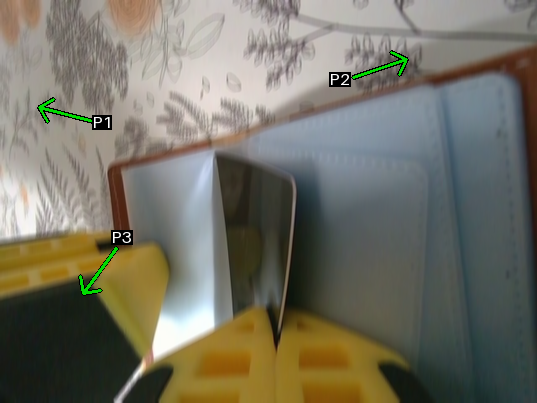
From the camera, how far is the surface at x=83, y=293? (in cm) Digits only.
9.7

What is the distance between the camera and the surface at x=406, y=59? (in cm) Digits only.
7.5

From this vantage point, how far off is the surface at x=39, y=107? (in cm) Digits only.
21.0

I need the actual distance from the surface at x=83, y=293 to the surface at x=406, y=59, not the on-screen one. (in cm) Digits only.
10.9

